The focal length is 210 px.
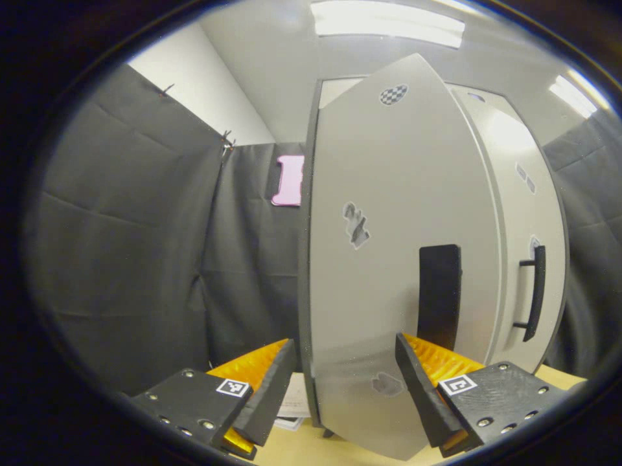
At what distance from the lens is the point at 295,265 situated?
95.6 centimetres

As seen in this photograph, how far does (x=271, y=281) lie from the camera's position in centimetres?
94.1

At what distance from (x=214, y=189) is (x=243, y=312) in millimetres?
766

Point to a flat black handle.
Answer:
[438, 294]

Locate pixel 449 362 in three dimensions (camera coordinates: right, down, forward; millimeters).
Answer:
(75, 86, 76)

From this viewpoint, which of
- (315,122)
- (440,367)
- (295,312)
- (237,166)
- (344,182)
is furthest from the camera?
(237,166)

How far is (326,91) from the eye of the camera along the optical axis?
41.8 centimetres

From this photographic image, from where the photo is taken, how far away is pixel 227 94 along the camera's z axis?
1.34 meters

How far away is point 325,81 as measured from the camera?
430 mm

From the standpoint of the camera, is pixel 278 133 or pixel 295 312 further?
pixel 278 133

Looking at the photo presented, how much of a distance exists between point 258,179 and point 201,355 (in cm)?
111.0

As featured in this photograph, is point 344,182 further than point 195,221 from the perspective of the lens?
No

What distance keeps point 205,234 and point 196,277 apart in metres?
0.26

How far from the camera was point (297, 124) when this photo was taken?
87.86 inches

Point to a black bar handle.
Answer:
(538, 291)

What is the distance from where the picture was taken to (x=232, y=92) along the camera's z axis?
1.40m

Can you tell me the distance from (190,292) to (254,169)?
0.82 m

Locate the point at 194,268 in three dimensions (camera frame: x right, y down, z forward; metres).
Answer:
(-0.581, 0.193, 0.893)

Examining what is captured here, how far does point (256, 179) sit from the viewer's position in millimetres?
1099
